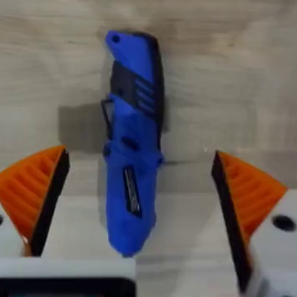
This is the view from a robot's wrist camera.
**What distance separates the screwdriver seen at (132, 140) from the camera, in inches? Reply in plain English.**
It's roughly 10.3 inches from the lens.

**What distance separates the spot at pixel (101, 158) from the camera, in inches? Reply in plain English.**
It's roughly 11.8 inches from the lens.

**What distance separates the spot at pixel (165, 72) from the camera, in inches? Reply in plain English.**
It's roughly 11.4 inches from the lens.

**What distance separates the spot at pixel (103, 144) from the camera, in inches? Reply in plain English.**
It's roughly 11.7 inches from the lens.

